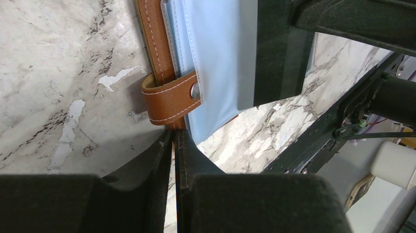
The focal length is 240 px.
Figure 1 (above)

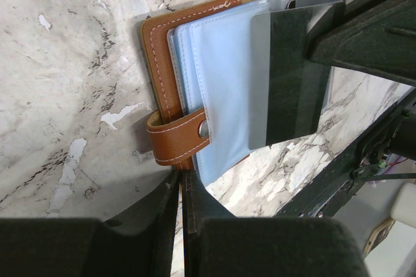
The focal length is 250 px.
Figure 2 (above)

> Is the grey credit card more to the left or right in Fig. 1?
Right.
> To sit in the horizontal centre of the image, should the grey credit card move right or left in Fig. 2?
Left.
